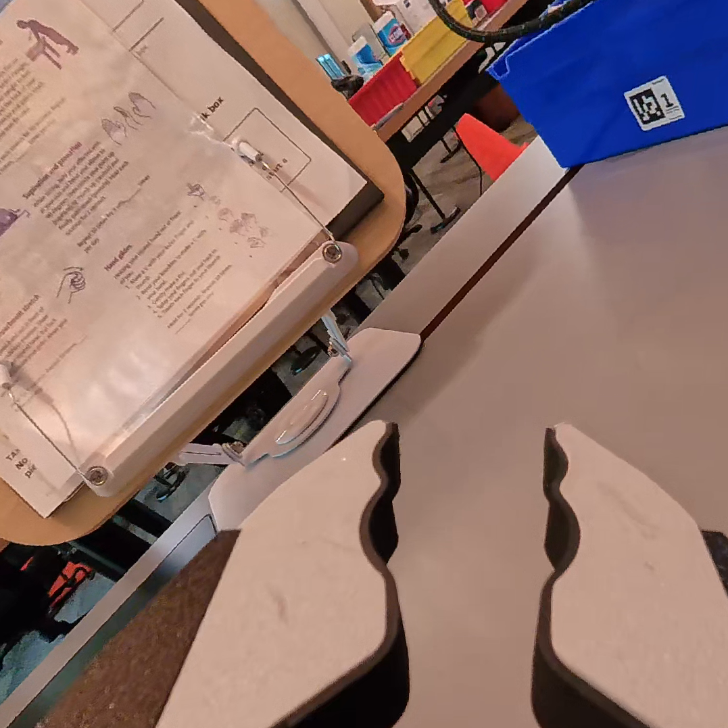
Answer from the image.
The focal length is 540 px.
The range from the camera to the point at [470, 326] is 16.1 inches.
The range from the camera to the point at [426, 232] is 157.5 inches.
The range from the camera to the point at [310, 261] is 14.1 inches.
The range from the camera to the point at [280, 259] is 14.6 inches.
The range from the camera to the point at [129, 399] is 14.1 inches.
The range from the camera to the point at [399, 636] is 2.8 inches.
